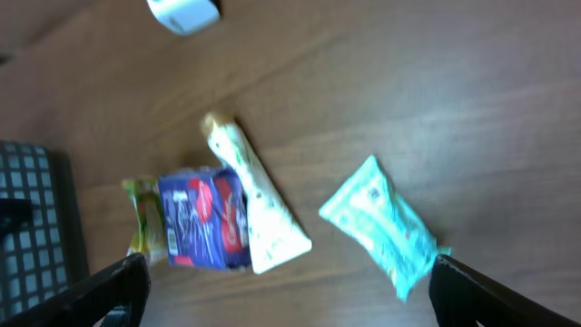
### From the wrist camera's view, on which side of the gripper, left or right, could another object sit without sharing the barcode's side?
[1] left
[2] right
[2]

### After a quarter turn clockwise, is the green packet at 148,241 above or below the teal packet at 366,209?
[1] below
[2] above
[2]

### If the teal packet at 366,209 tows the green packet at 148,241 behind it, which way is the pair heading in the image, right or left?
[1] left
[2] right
[2]

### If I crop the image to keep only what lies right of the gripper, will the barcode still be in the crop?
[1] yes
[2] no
[2]

